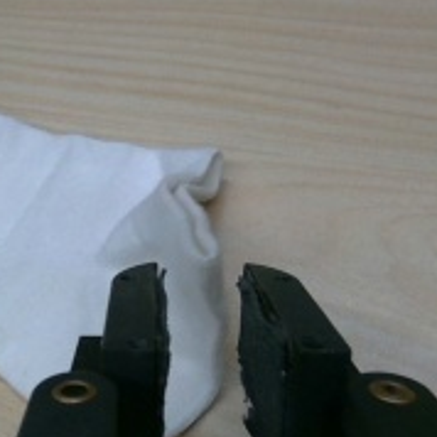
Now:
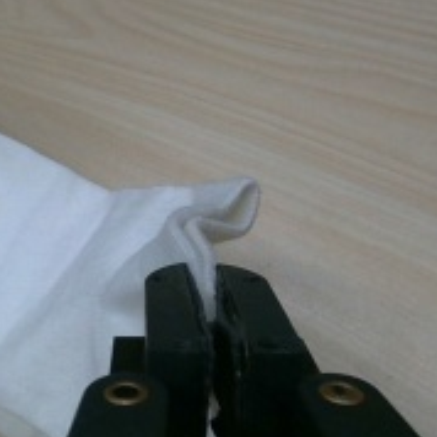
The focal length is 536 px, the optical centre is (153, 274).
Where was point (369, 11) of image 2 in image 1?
[21, 50]
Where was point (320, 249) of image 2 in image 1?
out of view
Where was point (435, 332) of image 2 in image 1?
out of view
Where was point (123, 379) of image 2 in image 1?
on the gripper
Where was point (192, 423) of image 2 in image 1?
on the gripper
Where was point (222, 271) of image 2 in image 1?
on the gripper
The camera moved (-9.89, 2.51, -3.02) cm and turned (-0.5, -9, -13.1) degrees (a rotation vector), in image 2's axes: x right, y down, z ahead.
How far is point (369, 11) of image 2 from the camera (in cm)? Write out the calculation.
Same point in image 1: (21, 50)
Lens distortion: small
Without the rotation = (21, 50) rotated by (0.5, 9, 13.1) degrees = (160, 34)
Disparity in x = 160 - 369 = -209 px
Pixels from centre = 160 - 153 = 7 px
Depth = (focal length × move right - pixels from centre × move ahead) / disparity = (536 × (-9.89) - 7 × (-3.02)) / (-209) = (-5301.04 - (-21.14)) / (-209) = -5279.9 / (-209) = 25.3 cm
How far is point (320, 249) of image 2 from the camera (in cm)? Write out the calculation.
Same point in image 1: out of view, so can't triangulate
Depth by eye ≈ 19.1 cm
